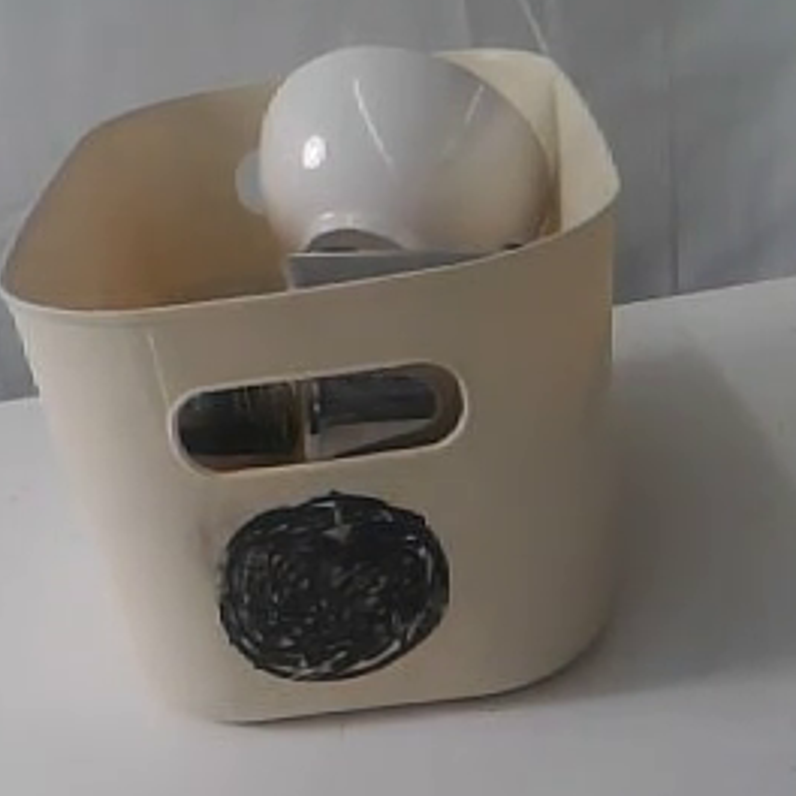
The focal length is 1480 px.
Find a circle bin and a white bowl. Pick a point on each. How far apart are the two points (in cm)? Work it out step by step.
Circle bin: pixel (423, 574), depth ~ 42.0 cm
White bowl: pixel (390, 146), depth ~ 50.7 cm
Offset in the image plane ~ 14.7 cm
Depth offset = 50.7 - 42.0 = 8.7 cm
Total distance = sqrt(offset in the image plane**2 + depth offset**2) = sqrt(14.7**2 + 8.7**2) = 17.1 cm
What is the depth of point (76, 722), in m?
0.482
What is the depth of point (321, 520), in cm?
41.1
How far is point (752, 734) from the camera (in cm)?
42.0
